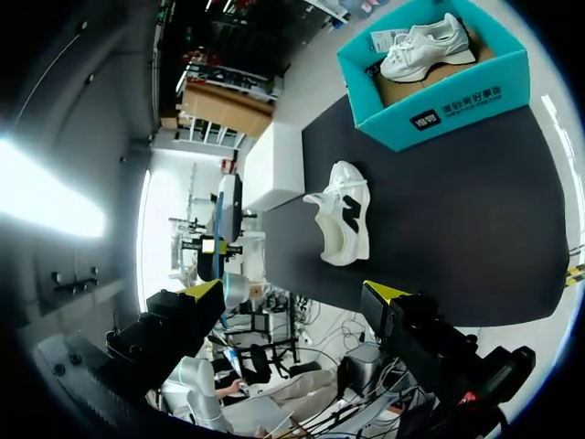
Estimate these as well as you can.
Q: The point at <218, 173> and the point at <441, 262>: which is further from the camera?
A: The point at <218, 173>
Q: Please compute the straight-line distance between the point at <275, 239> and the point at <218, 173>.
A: 14.8 ft
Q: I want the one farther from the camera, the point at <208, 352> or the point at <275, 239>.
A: The point at <208, 352>
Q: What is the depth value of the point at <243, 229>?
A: 6.3 ft
